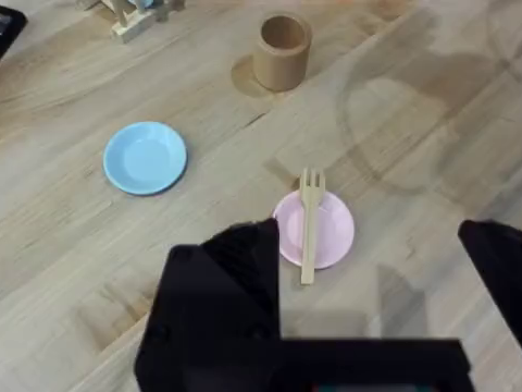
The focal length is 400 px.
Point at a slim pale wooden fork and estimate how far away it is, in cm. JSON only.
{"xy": [309, 222], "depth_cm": 37.6}
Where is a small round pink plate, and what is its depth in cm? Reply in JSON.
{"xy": [333, 235], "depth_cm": 37.7}
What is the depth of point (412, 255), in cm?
38.2
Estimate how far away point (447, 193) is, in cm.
40.9
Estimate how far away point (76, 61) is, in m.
0.434
